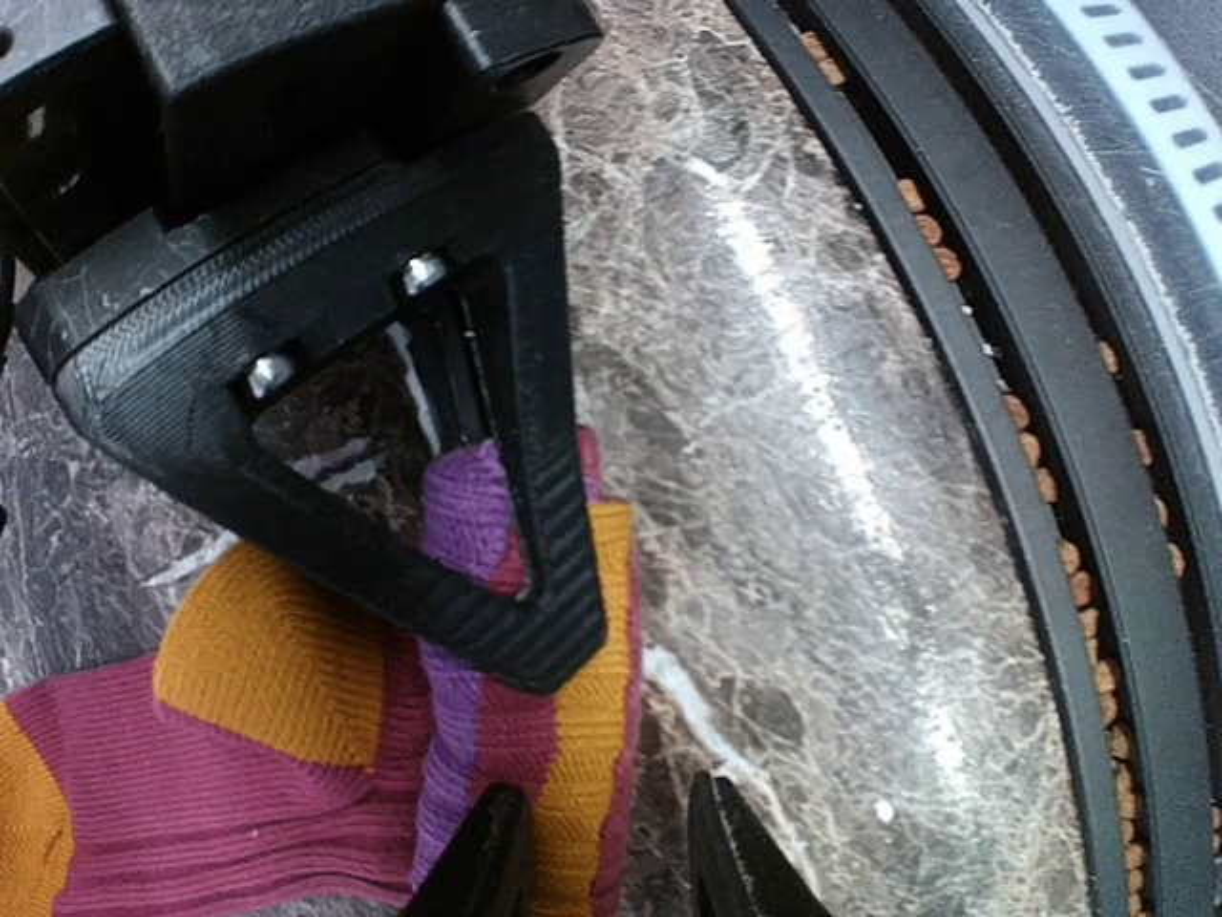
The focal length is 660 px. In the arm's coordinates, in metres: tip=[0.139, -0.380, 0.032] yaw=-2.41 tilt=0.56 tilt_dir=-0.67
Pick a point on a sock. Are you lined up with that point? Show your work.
Sock: pixel (566, 746)
Going straight down, the gripper lands at: (612, 804)
Gap right in the picture ≈ -0.007 m
Gap up in the picture ≈ 0.010 m
Picture right, in the arm's axes = (cos(yaw), sin(yaw)) = (cos(-2.41), sin(-2.41)) = (-0.744, -0.668)
Picture up, in the arm's axes = (-sin(yaw), cos(yaw)) = (0.668, -0.744)
Move = gap right × picture right + gap up × picture up = -0.007 × (-0.744, -0.668) + 0.010 × (0.668, -0.744) = (0.012, -0.003) m
Goal = tip + move = (0.139, -0.380) + (0.012, -0.003) = (0.151, -0.383) m
Length of the move = √(0.012² + (-0.003)²) = 0.012 m
Lined up (within 0.02 m)? 0.012 < 0.02, so yes
